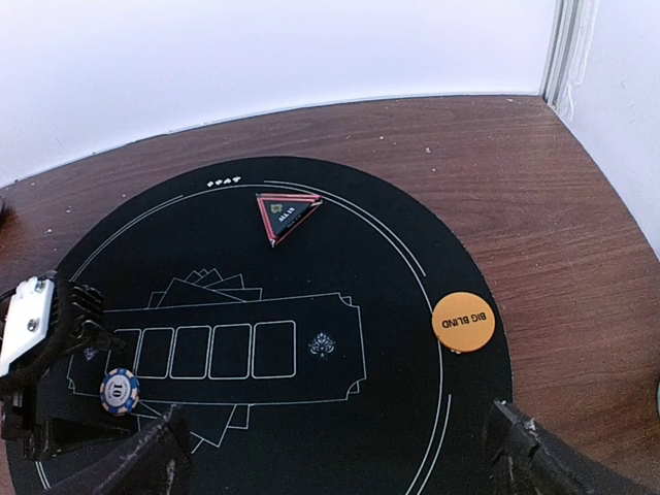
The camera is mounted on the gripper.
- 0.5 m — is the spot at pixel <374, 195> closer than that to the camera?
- yep
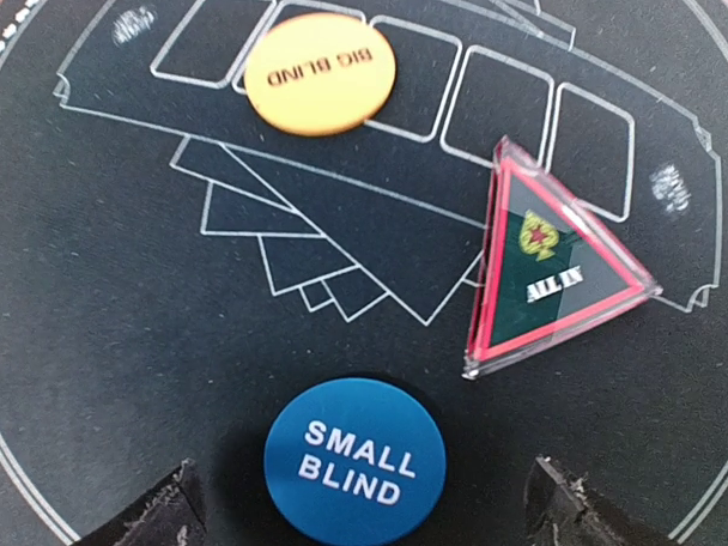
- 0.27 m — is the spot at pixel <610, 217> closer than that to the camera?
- yep
